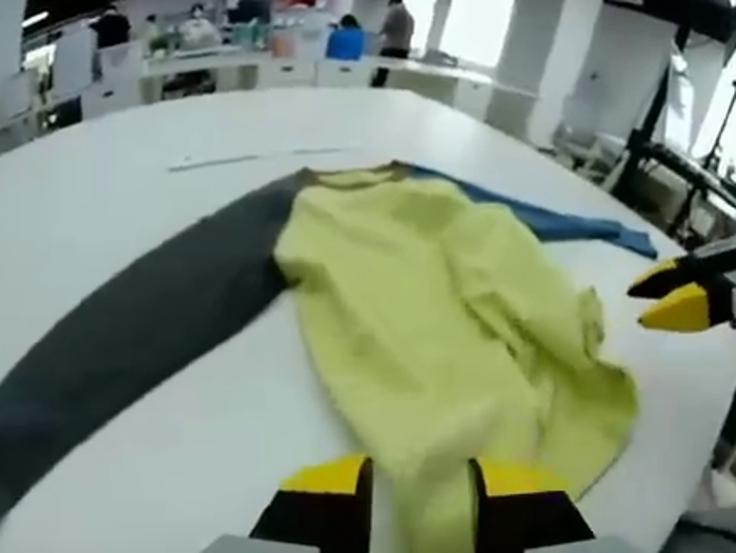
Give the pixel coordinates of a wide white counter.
(x=118, y=214)

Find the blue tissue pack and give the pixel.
Not in the image

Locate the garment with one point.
(x=438, y=316)

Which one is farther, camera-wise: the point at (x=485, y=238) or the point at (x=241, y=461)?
The point at (x=485, y=238)

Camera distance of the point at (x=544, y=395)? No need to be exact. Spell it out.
Nineteen centimetres

